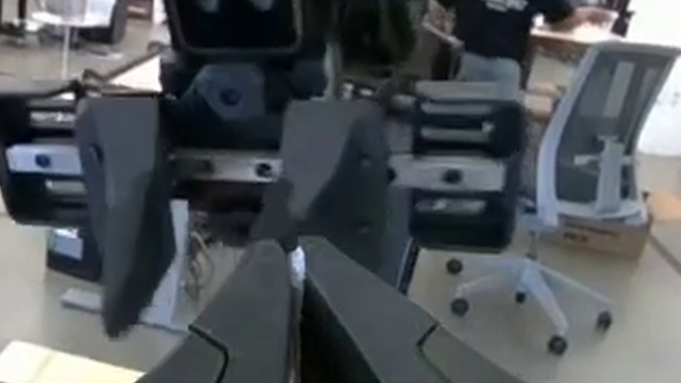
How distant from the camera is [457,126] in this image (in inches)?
8.93

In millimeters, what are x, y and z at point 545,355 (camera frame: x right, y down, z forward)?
(738, 600, 2767)

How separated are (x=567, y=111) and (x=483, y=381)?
2.758 meters

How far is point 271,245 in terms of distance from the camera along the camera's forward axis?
0.101 metres

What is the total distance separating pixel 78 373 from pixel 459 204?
71.2cm

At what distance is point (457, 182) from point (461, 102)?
1.02 inches

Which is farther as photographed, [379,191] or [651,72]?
[651,72]

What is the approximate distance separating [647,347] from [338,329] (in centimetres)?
320.6

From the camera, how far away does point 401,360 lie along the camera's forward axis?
0.070 metres

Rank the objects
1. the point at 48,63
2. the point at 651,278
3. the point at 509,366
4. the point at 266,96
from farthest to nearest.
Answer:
the point at 48,63, the point at 651,278, the point at 509,366, the point at 266,96

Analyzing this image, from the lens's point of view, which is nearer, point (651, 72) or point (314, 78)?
point (314, 78)

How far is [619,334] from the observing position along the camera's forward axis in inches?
120.10

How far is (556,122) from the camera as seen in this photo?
2.704m

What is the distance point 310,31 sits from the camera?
0.230 meters

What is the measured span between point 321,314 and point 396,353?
0.059ft

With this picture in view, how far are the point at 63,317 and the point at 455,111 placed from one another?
233.8 cm

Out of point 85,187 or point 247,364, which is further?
point 85,187

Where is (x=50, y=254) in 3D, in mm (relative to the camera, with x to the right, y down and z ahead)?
(-1113, 244, 2574)

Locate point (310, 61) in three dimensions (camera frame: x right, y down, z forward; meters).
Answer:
(-0.011, -0.044, 0.236)

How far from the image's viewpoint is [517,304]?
3114 mm

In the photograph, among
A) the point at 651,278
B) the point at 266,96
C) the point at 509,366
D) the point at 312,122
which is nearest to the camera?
the point at 312,122

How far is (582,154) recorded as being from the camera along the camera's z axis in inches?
111.31

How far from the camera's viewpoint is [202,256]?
110.58 inches
